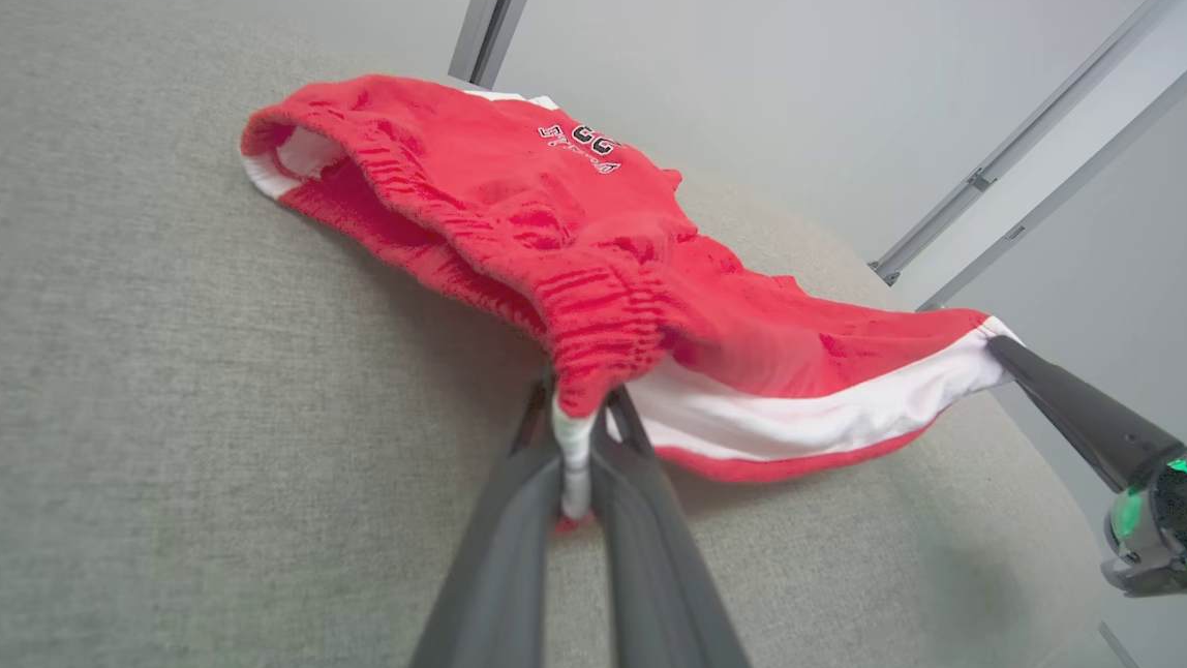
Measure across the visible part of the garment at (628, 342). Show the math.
True span: about 27.3 cm
Opposite edges: (241, 153), (866, 458)
Span in pixels = sqrt((866 - 241)^2 + (458 - 153)^2) = 695 px
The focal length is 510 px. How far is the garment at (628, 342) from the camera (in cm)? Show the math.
Depth = focal length * true span / span in pixels = 510 * 27.3 / 695 = 20.0 cm
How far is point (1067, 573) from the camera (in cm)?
30.5
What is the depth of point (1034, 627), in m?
0.251
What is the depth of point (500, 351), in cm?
19.2
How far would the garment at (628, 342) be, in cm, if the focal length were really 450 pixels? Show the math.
Depth = focal length * true span / span in pixels = 450 * 27.3 / 695 = 17.7 cm
